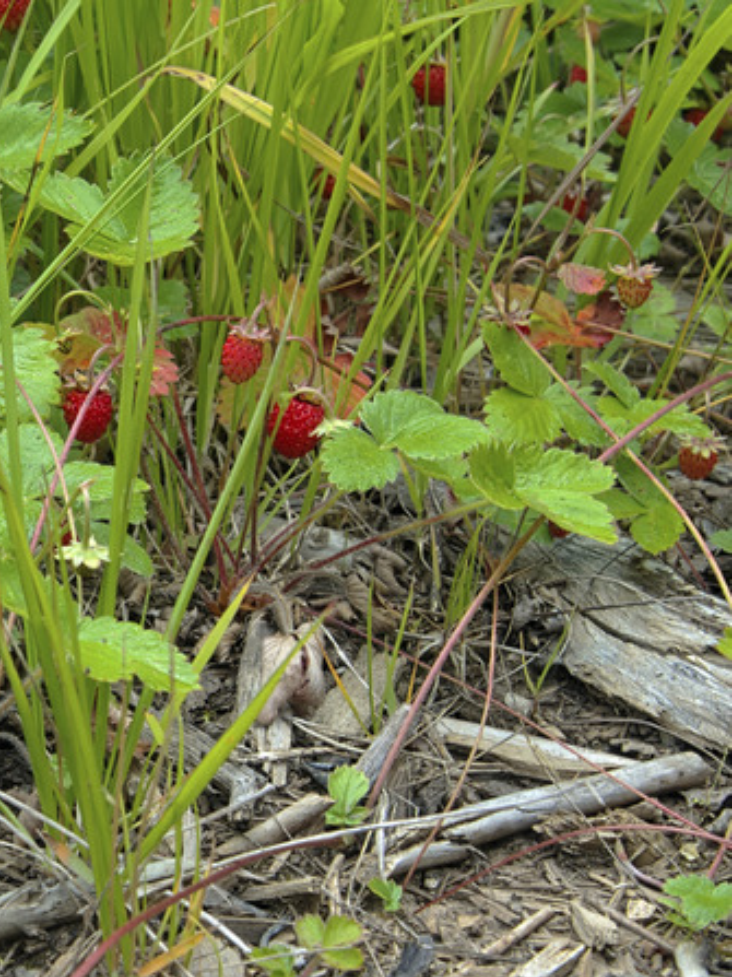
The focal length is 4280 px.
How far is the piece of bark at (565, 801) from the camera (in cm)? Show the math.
Edges: (392, 861), (705, 762)
Physical span ≈ 6.2 cm
Apparent span = sqrt((705 - 392)^2 + (861 - 762)^2) = 328 px
Distance from the camera = focal length * physical span / apparent span = 4280 * 6.2 / 328 = 80.9 cm
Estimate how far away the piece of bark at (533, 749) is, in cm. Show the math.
Edges: (434, 720), (628, 764)
Physical span ≈ 3.8 cm
Apparent span = sqrt((628 - 434)^2 + (764 - 720)^2) = 199 px
Distance from the camera = focal length * physical span / apparent span = 4280 * 3.8 / 199 = 81.7 cm
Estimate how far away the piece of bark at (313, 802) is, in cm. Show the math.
Edges: (219, 855), (411, 707)
Physical span ≈ 4.6 cm
Apparent span = sqrt((411 - 219)^2 + (855 - 707)^2) = 242 px
Distance from the camera = focal length * physical span / apparent span = 4280 * 4.6 / 242 = 81.4 cm
